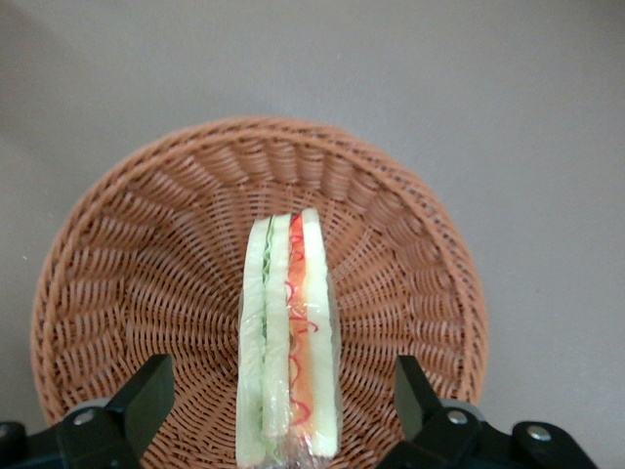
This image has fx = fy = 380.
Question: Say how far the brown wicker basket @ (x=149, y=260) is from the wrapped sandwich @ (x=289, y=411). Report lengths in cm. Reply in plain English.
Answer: The distance from the brown wicker basket @ (x=149, y=260) to the wrapped sandwich @ (x=289, y=411) is 16.7 cm.

